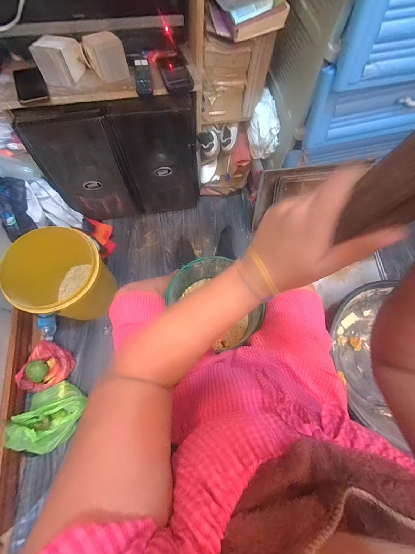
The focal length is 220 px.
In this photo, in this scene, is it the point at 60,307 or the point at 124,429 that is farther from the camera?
the point at 60,307

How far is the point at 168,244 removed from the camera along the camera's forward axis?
108.2cm

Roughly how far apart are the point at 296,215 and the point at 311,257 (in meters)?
0.04

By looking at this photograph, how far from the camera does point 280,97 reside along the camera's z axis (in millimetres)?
815

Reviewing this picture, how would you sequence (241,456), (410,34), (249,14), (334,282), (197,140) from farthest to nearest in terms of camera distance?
(334,282)
(197,140)
(249,14)
(410,34)
(241,456)

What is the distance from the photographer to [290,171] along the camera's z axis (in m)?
0.85

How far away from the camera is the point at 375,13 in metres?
0.46

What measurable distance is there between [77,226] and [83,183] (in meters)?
0.17

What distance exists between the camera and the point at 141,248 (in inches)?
42.06

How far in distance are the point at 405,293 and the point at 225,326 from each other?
0.18 meters

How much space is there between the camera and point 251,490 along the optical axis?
16.9cm

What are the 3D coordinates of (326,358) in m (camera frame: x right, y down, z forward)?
(0.273, 0.186, 0.515)

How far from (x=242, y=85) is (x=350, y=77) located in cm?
35.1

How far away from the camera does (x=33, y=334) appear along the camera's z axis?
88.5 centimetres

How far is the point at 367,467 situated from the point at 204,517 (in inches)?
5.44

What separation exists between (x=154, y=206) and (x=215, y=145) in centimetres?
38.9

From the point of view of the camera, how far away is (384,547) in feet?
0.51

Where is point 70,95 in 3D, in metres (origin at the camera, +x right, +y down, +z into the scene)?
(-0.386, -0.511, 0.632)

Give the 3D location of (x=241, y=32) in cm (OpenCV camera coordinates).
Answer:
(8.6, -62.3, 57.3)

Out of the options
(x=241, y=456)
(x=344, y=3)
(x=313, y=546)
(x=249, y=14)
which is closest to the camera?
(x=313, y=546)

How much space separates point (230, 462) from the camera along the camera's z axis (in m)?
0.19

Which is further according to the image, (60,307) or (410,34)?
(60,307)
